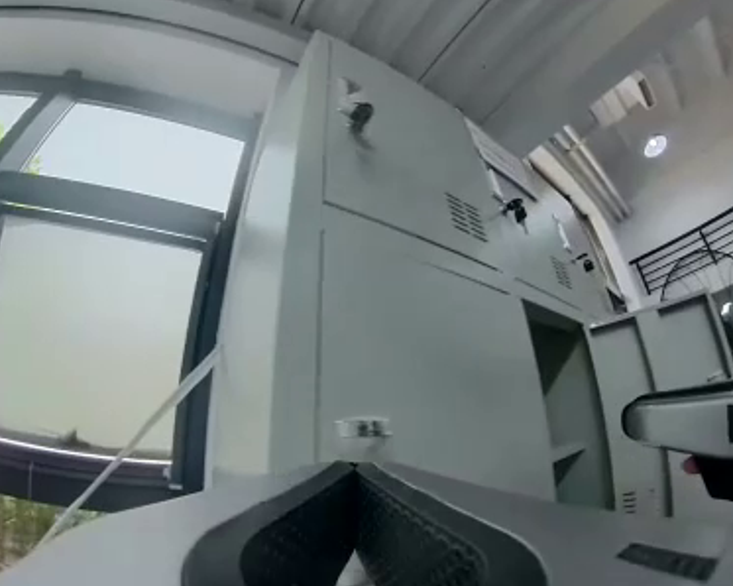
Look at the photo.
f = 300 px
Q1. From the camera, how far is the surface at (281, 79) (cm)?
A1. 109 cm

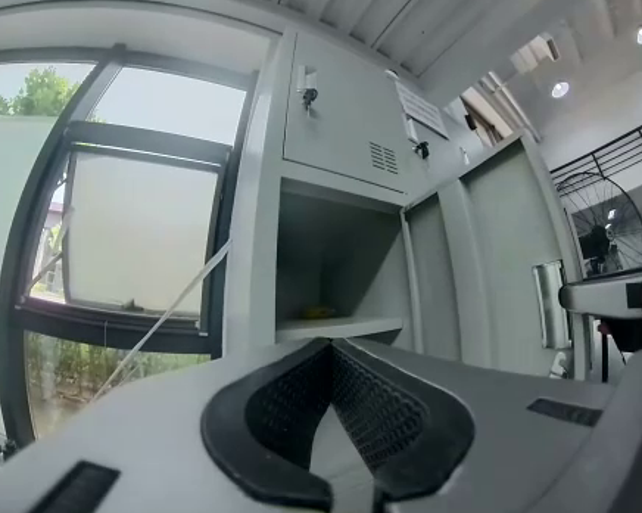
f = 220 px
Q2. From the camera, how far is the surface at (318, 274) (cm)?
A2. 76 cm

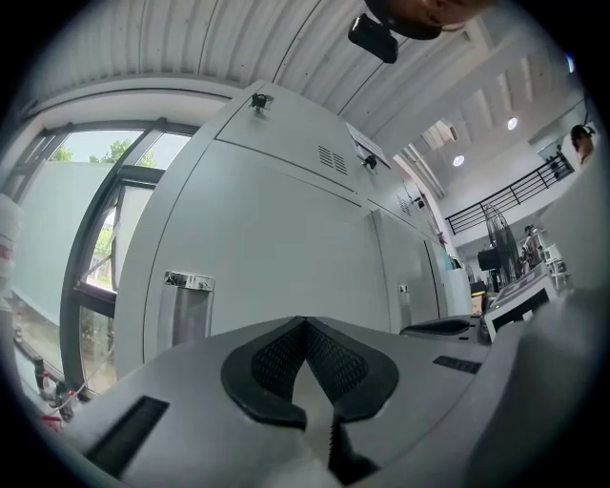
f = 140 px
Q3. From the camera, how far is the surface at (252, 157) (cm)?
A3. 17 cm

